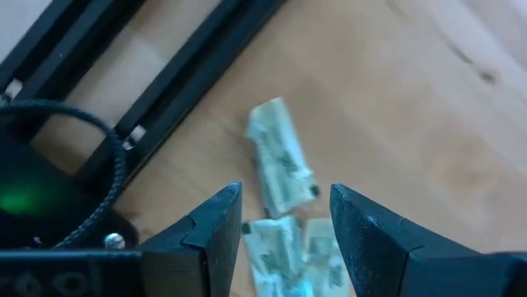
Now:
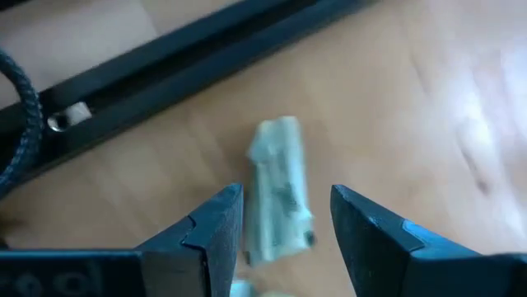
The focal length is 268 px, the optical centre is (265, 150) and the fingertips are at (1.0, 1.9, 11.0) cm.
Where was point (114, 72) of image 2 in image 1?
[149, 98]
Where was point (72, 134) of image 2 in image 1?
[140, 149]
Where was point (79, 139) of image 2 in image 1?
[145, 151]
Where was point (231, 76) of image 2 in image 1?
[228, 70]
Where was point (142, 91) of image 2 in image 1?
[170, 104]
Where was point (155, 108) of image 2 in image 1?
[183, 112]
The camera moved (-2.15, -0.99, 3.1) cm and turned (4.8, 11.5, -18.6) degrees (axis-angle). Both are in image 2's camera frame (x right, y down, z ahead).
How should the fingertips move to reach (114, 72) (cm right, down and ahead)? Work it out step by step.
In image 1: (149, 98)
Lens distortion: small, but there's too little parallax to triangulate reliably
Estimated depth ≈ 9.5 cm
Right of the camera = (x - centre x) · depth / focal length = (114 - 265) · 9.5 / 268 = -5.4 cm
Down from the camera = (y - centre y) · depth / focal length = (72 - 150) · 9.5 / 268 = -2.8 cm
Offset = (right, down, depth) - fingertips = (-5.4, -2.8, 9.5) - (1.0, 1.9, 11.0) = (-6.4, -4.7, -1.5) cm
Between the fingers? no
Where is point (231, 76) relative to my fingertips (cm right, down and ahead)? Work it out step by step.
In image 1: (228, 70)
Lens distortion: small
Without the rotation = (228, 70) rotated by (-4.8, -11.5, 18.6) degrees = (198, 75)
Disparity in x = 198 - 231 = -33 px
Pixels from centre = 198 - 265 = -67 px
Depth = (focal length · move right - pixels from centre · move ahead) / disparity = (268 · (-2.15) - (-67) · 3.1) / (-33) = (-576.2 - (-207.7)) / (-33) = -368.5 / (-33) = 11.2 cm
Right of the camera = (x - centre x) · depth / focal length = (231 - 265) · 11.2 / 268 = -1.4 cm
Down from the camera = (y - centre y) · depth / focal length = (76 - 150) · 11.2 / 268 = -3.1 cm
Offset = (right, down, depth) - fingertips = (-1.4, -3.1, 11.2) - (1.0, 1.9, 11.0) = (-2.4, -5.0, 0.2) cm
Between the fingers? no
